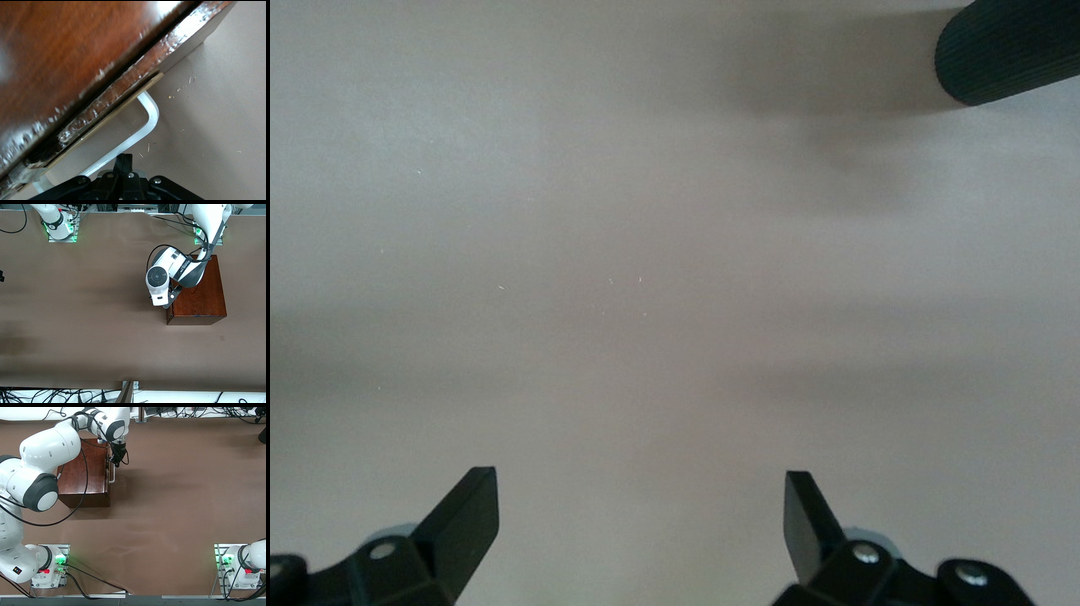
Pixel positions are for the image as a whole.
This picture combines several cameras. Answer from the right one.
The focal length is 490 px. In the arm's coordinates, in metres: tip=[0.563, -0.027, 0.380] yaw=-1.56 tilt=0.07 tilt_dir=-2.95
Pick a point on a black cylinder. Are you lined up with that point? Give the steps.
Black cylinder: at (1011, 55)
Spot straight below the gripper: (660, 296)
Gap right in the image: about 0.279 m
Gap up in the image: about 0.210 m
Image right, in the arm's axes = (cos(yaw), sin(yaw)) = (cos(-1.56), sin(-1.56)) = (0.011, -1.000)
Image up, in the arm's axes = (-sin(yaw), cos(yaw)) = (1.000, 0.011)
Move = gap right * image right + gap up * image up = 0.279 * (0.011, -1.000) + 0.210 * (1.000, 0.011) = (0.213, -0.277) m
New position = tip + move = (0.563, -0.027) + (0.213, -0.277) = (0.776, -0.304) m
Distance to move = sqrt(0.213^2 + (-0.277)^2) = 0.349 m
Lined up (within 0.02 m)? 0.349 >= 0.02, so no
